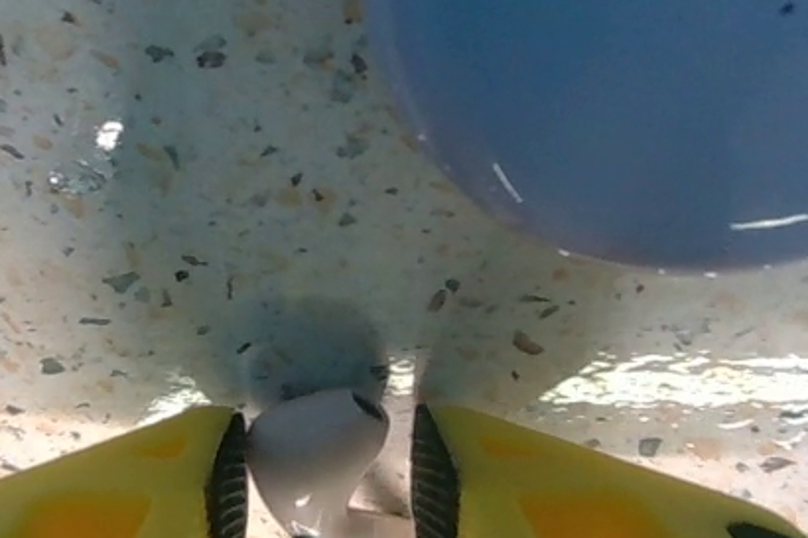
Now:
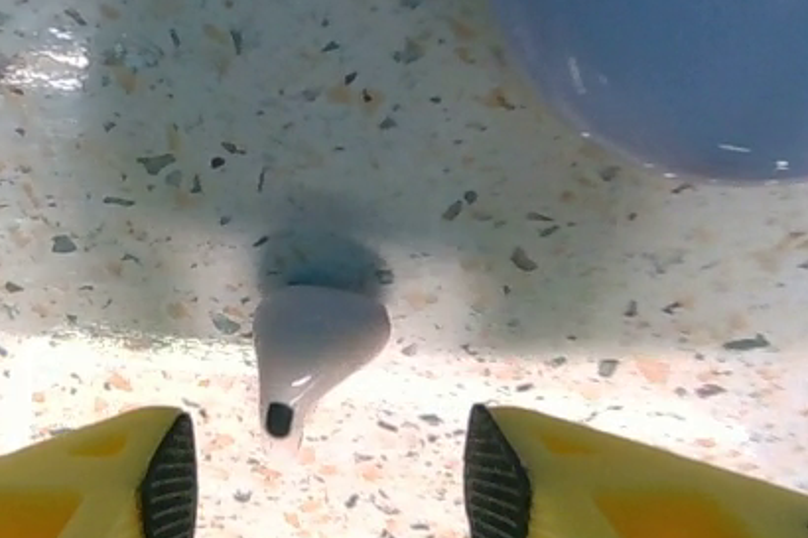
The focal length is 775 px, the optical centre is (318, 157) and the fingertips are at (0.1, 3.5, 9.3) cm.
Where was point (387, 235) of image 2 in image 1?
[373, 330]
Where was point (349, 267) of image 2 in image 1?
[341, 365]
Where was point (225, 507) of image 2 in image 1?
out of view
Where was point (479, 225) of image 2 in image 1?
[470, 312]
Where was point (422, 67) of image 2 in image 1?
[370, 160]
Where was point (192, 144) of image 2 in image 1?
[152, 260]
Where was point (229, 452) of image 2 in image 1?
out of view
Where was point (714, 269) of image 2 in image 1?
[750, 335]
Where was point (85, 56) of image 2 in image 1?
[29, 187]
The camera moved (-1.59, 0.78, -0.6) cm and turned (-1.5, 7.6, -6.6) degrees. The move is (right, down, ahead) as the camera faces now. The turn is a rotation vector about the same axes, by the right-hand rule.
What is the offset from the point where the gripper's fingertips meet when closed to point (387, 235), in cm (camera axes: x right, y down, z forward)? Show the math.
In image 1: (373, 330)
Lens distortion: small
Without the rotation = (373, 330) rotated by (1.5, -7.6, 6.6) degrees = (251, 308)
Disparity in x = 251 - 387 = -136 px
Pixels from centre = 251 - 318 = -67 px
Depth = (focal length * move right - pixels from centre * move ahead) / disparity = (775 * (-1.59) - (-67) * (-0.6)) / (-136) = (-1232.25 - 40.2) / (-136) = -1272.45 / (-136) = 9.4 cm
Right of the camera = (x - centre x) * depth / focal length = (387 - 318) * 9.4 / 775 = 0.8 cm
Down from the camera = (y - centre y) * depth / focal length = (235 - 157) * 9.4 / 775 = 0.9 cm
From the fingertips = (right, down, depth) - fingertips = (0.8, 0.9, 9.4) - (0.1, 3.5, 9.3) = (0.7, -2.6, 0.1) cm
Would closing now pinch that exact spot? no
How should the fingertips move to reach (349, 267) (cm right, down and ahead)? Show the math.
In image 1: (341, 365)
Lens distortion: small
Without the rotation = (341, 365) rotated by (1.5, -7.6, 6.6) degrees = (215, 340)
Disparity in x = 215 - 349 = -134 px
Pixels from centre = 215 - 318 = -103 px
Depth = (focal length * move right - pixels from centre * move ahead) / disparity = (775 * (-1.59) - (-103) * (-0.6)) / (-134) = (-1232.25 - 61.8) / (-134) = -1294.05 / (-134) = 9.7 cm
Right of the camera = (x - centre x) * depth / focal length = (349 - 318) * 9.7 / 775 = 0.4 cm
Down from the camera = (y - centre y) * depth / focal length = (267 - 157) * 9.7 / 775 = 1.4 cm
From the fingertips = (right, down, depth) - fingertips = (0.4, 1.4, 9.7) - (0.1, 3.5, 9.3) = (0.3, -2.1, 0.4) cm
Would closing now pinch that exact spot? maybe
